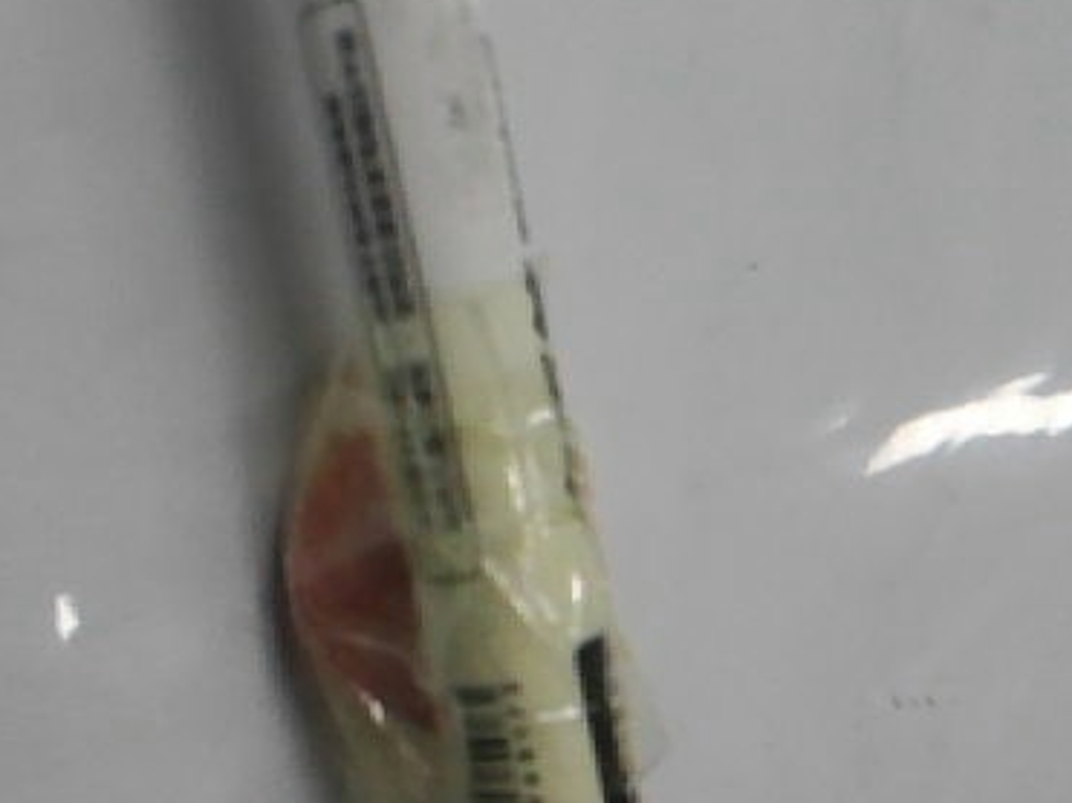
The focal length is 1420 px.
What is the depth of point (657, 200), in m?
0.142
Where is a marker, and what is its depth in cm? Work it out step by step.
Location: (515, 619)
Edges: (417, 625), (607, 589)
Size in the image = √((607 - 417)² + (625 - 589)²) = 193 px
Real size ≈ 1.8 cm
Distance = focal length × real size / size in the image = 1420 × 1.8 / 193 = 13.2 cm
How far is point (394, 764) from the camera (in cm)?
13.2
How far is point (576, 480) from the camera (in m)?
0.128
